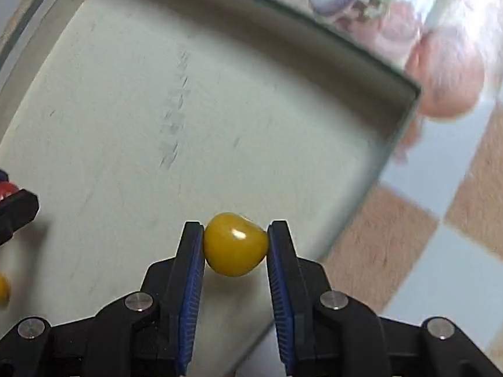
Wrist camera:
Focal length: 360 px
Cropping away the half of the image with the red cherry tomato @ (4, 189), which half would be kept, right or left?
right
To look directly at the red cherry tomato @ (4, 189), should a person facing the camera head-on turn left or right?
right
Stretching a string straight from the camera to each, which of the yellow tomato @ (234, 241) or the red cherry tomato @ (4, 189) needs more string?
the red cherry tomato
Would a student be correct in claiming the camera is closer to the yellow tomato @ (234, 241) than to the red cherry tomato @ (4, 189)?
yes
